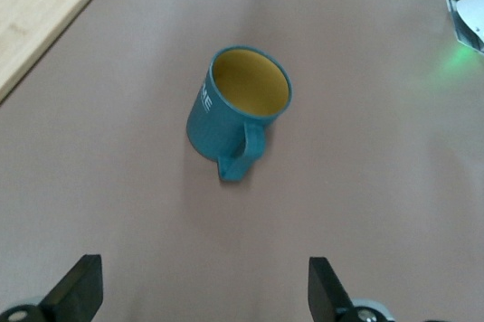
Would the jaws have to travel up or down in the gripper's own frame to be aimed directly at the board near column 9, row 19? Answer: Move the gripper up.
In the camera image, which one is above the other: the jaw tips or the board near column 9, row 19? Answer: In the camera image, the board near column 9, row 19 is above the jaw tips.
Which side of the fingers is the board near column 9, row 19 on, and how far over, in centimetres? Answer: Estimate: 21.3 cm to the left.
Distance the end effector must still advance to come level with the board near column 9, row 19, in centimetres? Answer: 20.3 cm more.
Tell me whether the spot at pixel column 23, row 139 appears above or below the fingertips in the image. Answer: The spot at pixel column 23, row 139 appears above the fingertips in the image.
